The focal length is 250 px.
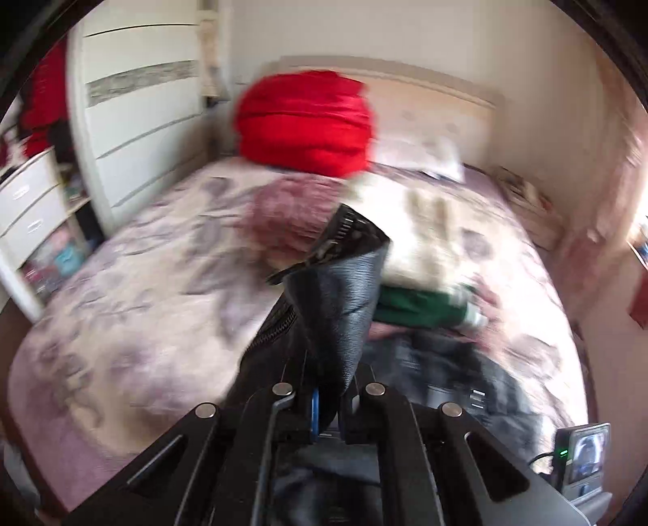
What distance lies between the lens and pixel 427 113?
1132mm

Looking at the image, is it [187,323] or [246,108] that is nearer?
[187,323]

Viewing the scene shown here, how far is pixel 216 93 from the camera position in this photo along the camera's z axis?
1.328m

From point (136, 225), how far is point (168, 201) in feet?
0.546

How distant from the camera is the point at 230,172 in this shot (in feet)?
3.234

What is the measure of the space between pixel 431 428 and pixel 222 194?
945 mm

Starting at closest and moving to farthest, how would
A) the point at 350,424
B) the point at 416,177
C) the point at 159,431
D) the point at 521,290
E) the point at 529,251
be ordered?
1. the point at 350,424
2. the point at 159,431
3. the point at 521,290
4. the point at 529,251
5. the point at 416,177

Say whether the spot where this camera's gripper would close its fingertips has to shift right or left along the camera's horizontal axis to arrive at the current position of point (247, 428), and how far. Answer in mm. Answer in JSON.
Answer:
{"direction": "left", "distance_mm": 22}

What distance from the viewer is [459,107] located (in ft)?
3.442

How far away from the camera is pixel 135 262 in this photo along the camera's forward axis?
1.879 feet

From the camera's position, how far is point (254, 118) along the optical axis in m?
0.847

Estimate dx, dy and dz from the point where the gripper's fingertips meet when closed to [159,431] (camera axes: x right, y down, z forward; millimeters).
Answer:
(-277, 232, 162)

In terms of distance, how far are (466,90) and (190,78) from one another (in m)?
1.704

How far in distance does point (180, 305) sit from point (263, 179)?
0.645m

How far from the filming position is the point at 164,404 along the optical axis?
1.079 ft

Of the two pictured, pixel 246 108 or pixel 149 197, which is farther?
pixel 149 197

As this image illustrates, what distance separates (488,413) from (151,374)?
583 millimetres

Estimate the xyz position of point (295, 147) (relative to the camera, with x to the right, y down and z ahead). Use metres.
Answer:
(-0.107, -0.469, 0.847)

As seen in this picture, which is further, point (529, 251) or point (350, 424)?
point (529, 251)

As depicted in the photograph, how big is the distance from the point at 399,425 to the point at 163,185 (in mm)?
1691

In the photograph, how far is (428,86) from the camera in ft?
3.394

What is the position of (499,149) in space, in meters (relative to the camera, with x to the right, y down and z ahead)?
(1.066, -0.754, 1.107)

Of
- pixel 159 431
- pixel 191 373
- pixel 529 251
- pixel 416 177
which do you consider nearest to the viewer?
pixel 159 431

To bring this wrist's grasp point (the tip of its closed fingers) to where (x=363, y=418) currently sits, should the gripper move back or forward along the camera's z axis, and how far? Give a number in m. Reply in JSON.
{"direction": "back", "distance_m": 0.058}

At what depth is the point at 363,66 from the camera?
42.89 inches

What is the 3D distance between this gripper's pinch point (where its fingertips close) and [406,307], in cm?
33.4

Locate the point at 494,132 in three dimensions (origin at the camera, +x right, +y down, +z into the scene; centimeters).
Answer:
(101.2, -84.1, 105.5)
